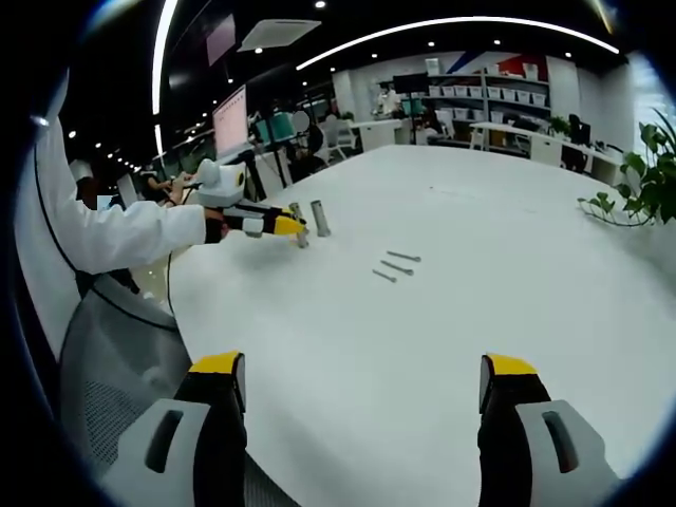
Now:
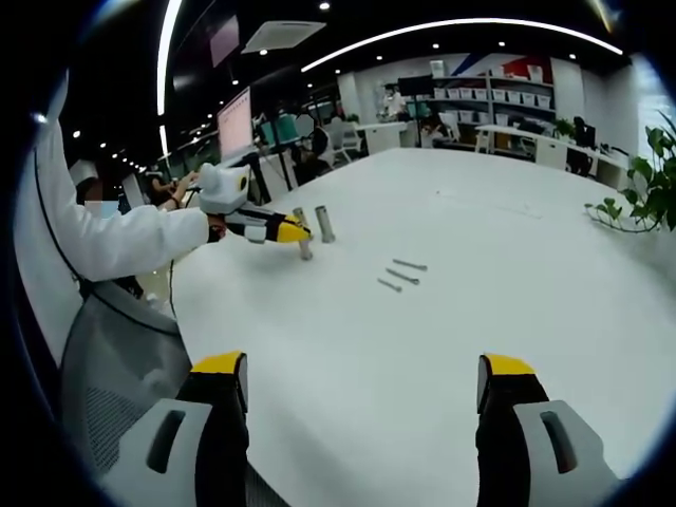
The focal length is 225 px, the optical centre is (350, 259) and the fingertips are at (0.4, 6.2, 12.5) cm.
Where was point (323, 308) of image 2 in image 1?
[320, 300]
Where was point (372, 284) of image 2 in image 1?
[367, 277]
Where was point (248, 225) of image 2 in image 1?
[246, 218]
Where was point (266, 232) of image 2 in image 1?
[263, 225]
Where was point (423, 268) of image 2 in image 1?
[416, 259]
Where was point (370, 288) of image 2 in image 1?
[365, 281]
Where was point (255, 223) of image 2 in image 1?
[252, 216]
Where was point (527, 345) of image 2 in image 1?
[523, 340]
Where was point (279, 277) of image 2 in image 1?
[276, 271]
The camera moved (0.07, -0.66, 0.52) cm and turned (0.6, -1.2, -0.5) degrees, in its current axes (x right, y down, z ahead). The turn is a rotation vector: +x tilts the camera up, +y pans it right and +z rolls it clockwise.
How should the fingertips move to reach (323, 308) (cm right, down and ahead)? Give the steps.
Same point in image 1: (320, 300)
Lens distortion: small
With the camera's turn undone = (320, 300) rotated by (-0.6, 1.2, 0.5) degrees = (324, 302)
Parallax in y = 302 - 308 = -6 px, too small to triangulate
Estimated depth ≈ 27.1 cm
Right of the camera ≈ -3.3 cm
Down from the camera ≈ 6.1 cm
Offset = (right, down, depth) - fingertips = (-3.3, 6.1, 27.1) - (0.4, 6.2, 12.5) = (-3.7, -0.1, 14.6) cm
Between the fingers? no
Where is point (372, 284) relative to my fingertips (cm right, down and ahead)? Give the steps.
Same point in image 1: (367, 277)
Lens distortion: small
With the camera's turn undone = (367, 277) rotated by (-0.6, 1.2, 0.5) degrees = (372, 280)
Parallax in y = 280 - 284 = -4 px, too small to triangulate
Estimated depth ≈ 29.1 cm
Right of the camera = (x - centre x) * depth / focal length = (372 - 350) * 29.1 / 225 = 2.8 cm
Down from the camera = (y - centre y) * depth / focal length = (284 - 259) * 29.1 / 225 = 3.2 cm
Offset = (right, down, depth) - fingertips = (2.8, 3.2, 29.1) - (0.4, 6.2, 12.5) = (2.4, -3.0, 16.6) cm
Between the fingers? no
